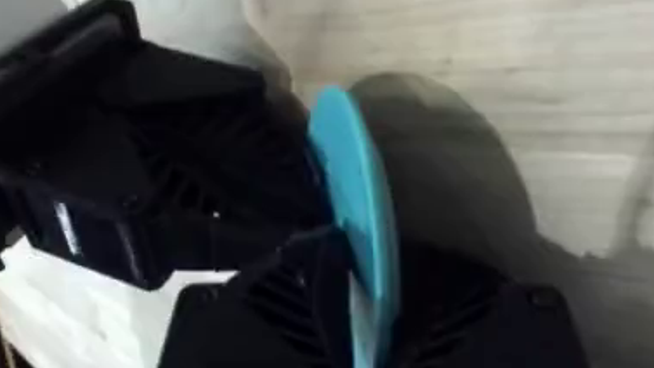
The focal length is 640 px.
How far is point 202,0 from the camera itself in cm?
28.7

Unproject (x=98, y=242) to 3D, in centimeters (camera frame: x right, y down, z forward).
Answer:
(-7.2, 1.9, 20.6)

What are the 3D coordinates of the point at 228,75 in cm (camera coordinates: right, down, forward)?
(-3.8, -4.2, 24.8)

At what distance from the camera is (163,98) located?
234mm

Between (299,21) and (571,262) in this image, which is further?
(299,21)

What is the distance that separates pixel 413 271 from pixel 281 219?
0.063 metres

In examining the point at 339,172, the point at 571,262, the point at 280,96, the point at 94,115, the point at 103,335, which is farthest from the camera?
the point at 103,335

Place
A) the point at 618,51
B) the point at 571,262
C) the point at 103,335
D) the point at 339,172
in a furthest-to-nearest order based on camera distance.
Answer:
the point at 103,335, the point at 339,172, the point at 571,262, the point at 618,51

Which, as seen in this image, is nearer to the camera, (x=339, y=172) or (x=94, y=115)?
(x=339, y=172)

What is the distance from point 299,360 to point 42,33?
0.551ft

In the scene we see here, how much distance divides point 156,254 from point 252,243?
3.0cm

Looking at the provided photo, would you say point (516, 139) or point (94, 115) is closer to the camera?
point (516, 139)

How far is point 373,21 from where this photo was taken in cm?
20.6

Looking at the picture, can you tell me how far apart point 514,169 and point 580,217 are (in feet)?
0.075

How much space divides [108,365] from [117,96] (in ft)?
1.254

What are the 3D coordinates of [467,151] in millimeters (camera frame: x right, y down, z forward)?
(42, -10, 188)

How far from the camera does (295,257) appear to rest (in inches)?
6.46

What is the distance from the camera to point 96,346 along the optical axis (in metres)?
0.560

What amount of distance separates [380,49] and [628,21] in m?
0.083

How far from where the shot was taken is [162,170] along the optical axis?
0.215 meters

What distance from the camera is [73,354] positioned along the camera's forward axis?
627 mm

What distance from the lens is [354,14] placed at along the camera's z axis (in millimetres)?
213

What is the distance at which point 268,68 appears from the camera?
26.0cm
